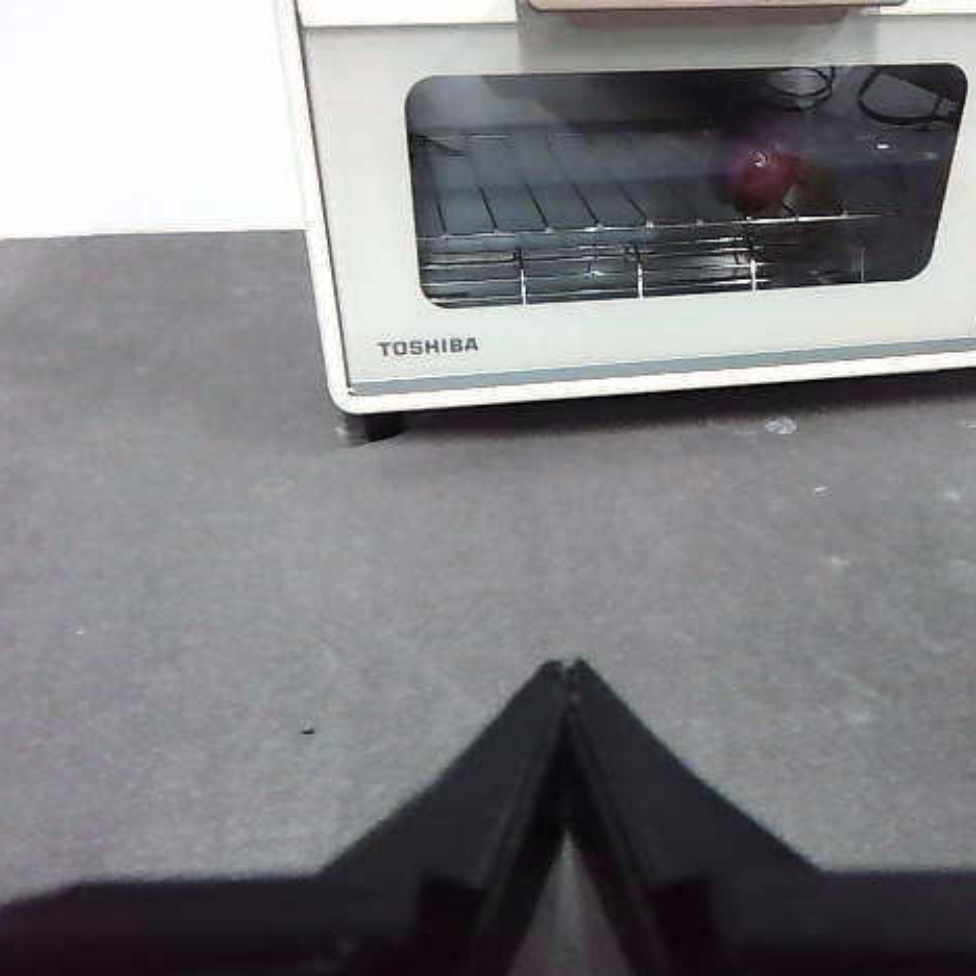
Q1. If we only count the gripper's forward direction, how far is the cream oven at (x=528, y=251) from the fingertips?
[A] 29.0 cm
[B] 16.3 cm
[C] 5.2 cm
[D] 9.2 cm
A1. A

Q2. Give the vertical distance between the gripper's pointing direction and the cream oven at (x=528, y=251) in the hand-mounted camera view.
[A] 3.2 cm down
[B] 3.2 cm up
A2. B

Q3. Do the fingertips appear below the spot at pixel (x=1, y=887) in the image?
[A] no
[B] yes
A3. A

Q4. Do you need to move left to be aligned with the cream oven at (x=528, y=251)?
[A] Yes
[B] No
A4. A

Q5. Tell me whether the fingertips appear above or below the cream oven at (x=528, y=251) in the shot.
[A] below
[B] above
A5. A

